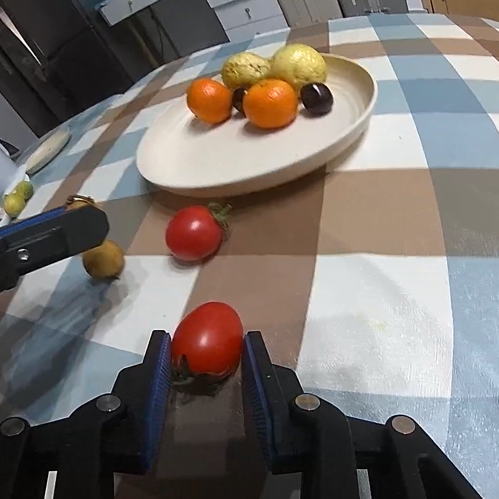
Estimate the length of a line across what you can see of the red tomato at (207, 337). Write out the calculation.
Real span ≈ 3.0 cm
Opposite edges: (204, 373), (211, 301)
Span in pixels = sqrt((211 - 204)^2 + (373 - 301)^2) = 72 px
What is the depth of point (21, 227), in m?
0.121
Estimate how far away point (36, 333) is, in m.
0.219
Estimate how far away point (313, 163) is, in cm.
16.4
